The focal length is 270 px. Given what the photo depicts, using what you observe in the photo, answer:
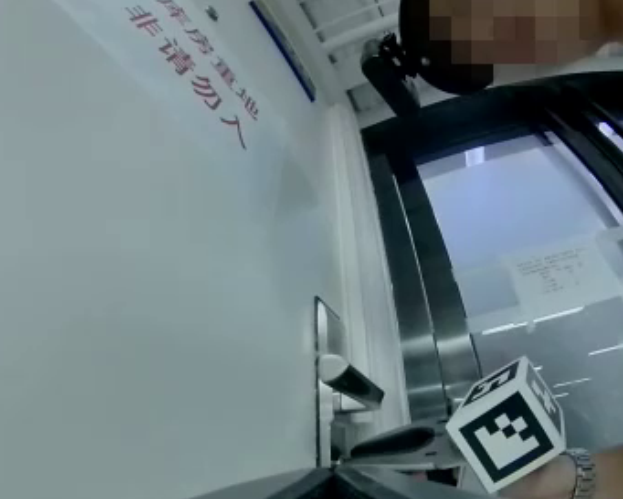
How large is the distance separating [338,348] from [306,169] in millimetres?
307

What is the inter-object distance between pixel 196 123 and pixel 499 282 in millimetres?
838

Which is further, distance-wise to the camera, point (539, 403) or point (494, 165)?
point (494, 165)

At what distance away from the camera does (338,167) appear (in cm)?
67.5

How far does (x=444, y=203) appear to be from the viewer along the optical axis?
3.365ft

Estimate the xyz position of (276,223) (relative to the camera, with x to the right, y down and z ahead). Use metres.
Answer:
(-0.039, -0.030, 0.322)

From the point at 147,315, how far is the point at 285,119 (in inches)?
16.88

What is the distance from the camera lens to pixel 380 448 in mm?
225

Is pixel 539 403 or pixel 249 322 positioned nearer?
pixel 539 403

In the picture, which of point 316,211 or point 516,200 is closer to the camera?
point 316,211

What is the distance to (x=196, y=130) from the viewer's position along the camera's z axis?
0.244 metres

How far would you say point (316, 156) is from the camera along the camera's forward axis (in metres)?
0.583

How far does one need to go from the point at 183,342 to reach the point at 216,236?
9.4 cm

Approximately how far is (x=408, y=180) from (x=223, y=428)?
4.019 feet

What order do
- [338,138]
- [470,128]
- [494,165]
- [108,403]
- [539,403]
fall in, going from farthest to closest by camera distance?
[470,128] → [494,165] → [338,138] → [539,403] → [108,403]

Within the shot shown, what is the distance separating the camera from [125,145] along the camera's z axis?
0.169 m

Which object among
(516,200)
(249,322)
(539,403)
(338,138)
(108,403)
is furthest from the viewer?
(516,200)

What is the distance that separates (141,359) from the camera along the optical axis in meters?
0.126

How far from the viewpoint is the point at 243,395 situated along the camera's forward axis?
0.177 m

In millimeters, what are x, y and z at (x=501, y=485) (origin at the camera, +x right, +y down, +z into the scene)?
(134, 152, 117)

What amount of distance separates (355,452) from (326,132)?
2.420ft

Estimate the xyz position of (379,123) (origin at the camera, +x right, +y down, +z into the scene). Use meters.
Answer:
(0.330, -0.652, 1.405)

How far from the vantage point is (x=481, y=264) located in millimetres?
795
